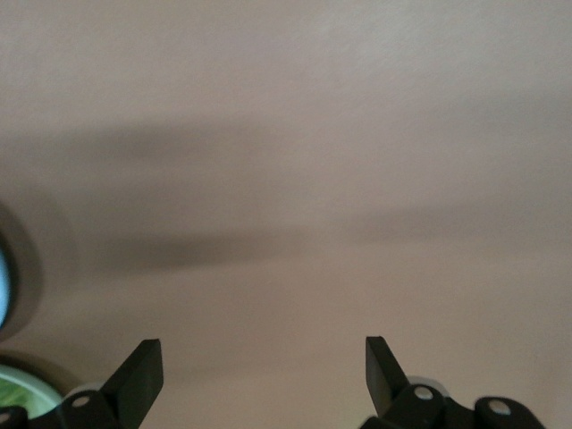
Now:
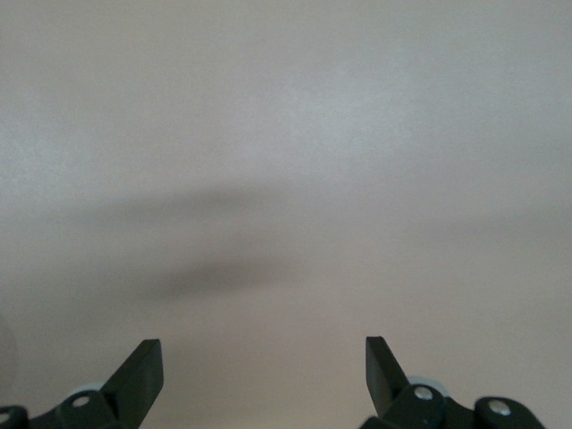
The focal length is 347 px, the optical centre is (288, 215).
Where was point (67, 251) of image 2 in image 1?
[152, 109]
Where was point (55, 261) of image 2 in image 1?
[134, 124]
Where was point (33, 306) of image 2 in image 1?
[100, 189]
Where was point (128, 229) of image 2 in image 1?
[247, 80]
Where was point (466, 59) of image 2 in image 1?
out of view
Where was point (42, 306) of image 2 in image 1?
[113, 190]
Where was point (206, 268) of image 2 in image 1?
[351, 148]
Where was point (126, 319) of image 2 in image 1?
[231, 215]
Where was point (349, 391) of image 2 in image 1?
[495, 317]
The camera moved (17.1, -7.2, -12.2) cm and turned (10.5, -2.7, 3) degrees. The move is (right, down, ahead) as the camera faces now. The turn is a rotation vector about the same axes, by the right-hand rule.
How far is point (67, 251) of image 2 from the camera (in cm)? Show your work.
In image 1: (152, 109)
Lens distortion: small
Without the rotation = (152, 109) rotated by (-10.5, 2.7, -3) degrees = (172, 183)
Shift in x = 172 - 67 = 105 px
Pixels from centre = 172 - 288 = -116 px
Depth = (focal length * move right - pixels from centre * move ahead) / shift = (347 * 17.1 - (-116) * (-12.2)) / 105 = (5933.7 - 1415.2) / 105 = 4518.5 / 105 = 43.0 cm
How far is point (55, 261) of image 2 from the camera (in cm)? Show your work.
In image 1: (134, 124)
Lens distortion: small
Without the rotation = (134, 124) rotated by (-10.5, 2.7, -3) degrees = (154, 198)
Shift in x = 154 - 55 = 99 px
Pixels from centre = 154 - 288 = -134 px
Depth = (focal length * move right - pixels from centre * move ahead) / shift = (347 * 17.1 - (-134) * (-12.2)) / 99 = (5933.7 - 1634.8) / 99 = 4298.9 / 99 = 43.4 cm
